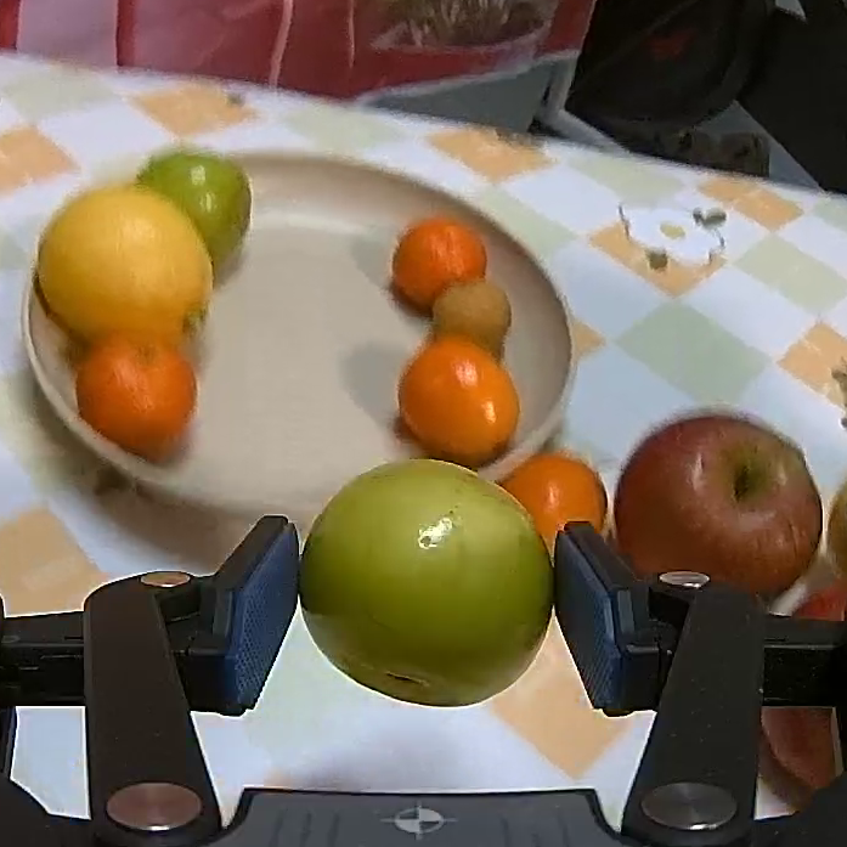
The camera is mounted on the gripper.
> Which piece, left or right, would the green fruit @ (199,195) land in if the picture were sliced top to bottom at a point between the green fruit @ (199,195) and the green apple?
left
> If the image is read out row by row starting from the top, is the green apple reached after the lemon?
yes
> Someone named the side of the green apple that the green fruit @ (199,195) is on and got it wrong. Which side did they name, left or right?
right
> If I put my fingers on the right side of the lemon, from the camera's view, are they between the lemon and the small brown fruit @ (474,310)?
yes
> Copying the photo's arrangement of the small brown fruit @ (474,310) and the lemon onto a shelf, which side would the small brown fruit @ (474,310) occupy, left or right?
right
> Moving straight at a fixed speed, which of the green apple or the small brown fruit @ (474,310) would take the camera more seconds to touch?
the small brown fruit
